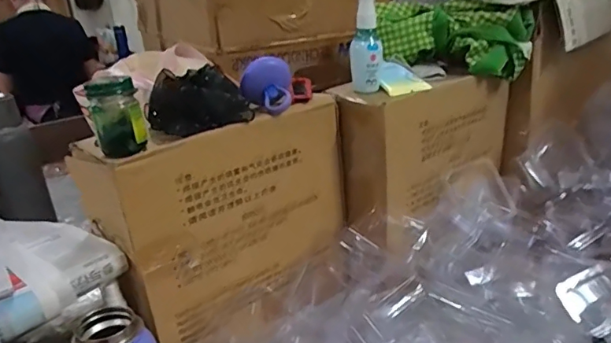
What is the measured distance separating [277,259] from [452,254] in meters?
0.224

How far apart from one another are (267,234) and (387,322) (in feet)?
0.571

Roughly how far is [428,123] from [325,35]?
28.4 cm

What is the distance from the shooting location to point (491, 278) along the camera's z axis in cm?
62.3

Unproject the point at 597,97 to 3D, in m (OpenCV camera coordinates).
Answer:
(0.454, -0.115, 0.781)

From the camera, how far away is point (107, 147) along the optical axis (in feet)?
1.587

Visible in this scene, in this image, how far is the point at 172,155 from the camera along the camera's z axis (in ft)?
1.665

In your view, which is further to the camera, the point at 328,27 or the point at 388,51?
the point at 328,27

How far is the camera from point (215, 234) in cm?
55.8

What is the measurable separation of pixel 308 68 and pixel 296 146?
0.943ft

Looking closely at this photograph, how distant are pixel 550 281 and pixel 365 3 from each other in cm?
40.8

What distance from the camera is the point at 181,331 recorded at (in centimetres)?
55.1

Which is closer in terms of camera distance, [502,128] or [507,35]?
[507,35]

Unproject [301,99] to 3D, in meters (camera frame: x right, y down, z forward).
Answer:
(-0.003, -0.084, 0.607)

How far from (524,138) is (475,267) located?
250 millimetres

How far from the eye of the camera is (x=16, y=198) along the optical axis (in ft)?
3.358

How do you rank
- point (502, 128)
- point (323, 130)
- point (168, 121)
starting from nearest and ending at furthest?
point (168, 121) → point (323, 130) → point (502, 128)

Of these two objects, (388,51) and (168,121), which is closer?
(168,121)

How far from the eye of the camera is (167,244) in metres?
0.517

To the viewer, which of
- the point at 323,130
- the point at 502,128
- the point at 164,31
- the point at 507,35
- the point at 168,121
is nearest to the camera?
the point at 168,121

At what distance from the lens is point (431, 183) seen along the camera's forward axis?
2.244 ft

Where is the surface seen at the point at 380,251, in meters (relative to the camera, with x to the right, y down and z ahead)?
(0.095, 0.101, 0.631)

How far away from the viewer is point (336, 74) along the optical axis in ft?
2.892
